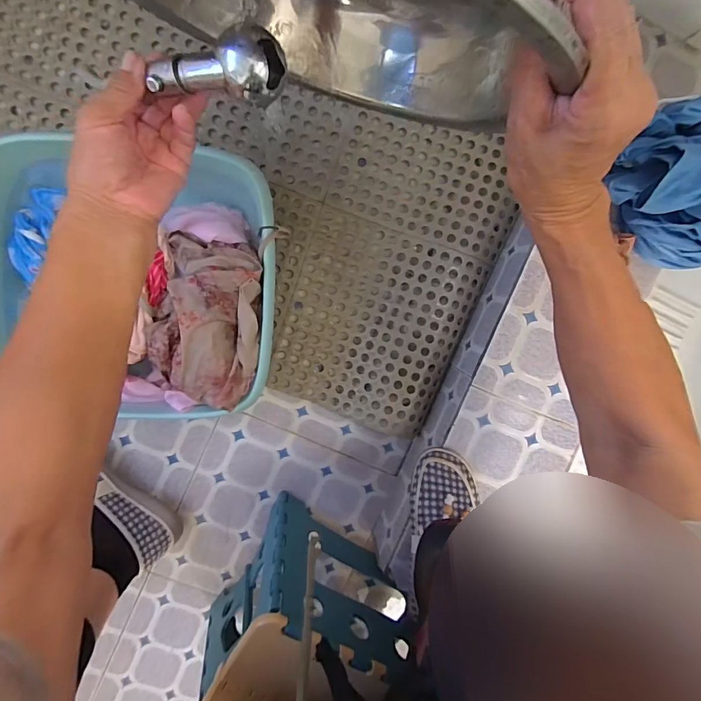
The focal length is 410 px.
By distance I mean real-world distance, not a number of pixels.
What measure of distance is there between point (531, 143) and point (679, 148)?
28.9cm

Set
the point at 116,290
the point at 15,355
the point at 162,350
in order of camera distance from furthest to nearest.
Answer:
the point at 162,350 > the point at 116,290 > the point at 15,355

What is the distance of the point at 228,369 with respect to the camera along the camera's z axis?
486 millimetres

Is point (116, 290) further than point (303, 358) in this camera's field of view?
No

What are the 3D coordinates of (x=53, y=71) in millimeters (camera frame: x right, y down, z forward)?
(-403, -381, 546)

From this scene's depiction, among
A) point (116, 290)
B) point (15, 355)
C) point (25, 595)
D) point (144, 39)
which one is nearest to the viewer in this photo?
point (25, 595)

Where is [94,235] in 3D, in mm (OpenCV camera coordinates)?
(-179, -82, 286)

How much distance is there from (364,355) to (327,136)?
1.054 feet

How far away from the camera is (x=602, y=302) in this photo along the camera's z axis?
0.285m

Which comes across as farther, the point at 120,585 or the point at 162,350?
the point at 120,585

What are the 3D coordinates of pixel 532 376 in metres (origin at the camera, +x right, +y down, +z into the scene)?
(0.244, 0.033, 0.548)

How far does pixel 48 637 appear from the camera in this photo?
22.1cm

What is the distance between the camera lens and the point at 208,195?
0.567m

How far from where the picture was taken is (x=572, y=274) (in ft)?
0.923

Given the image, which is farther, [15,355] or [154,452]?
[154,452]

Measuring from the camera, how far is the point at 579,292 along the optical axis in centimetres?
28.5

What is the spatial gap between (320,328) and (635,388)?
41.6cm

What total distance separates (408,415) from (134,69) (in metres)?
0.500

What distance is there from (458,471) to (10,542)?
0.445 m

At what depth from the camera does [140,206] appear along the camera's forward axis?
1.004 ft

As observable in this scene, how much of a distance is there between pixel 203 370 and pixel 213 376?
14mm

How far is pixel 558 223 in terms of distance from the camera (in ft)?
0.884

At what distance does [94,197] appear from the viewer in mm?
287
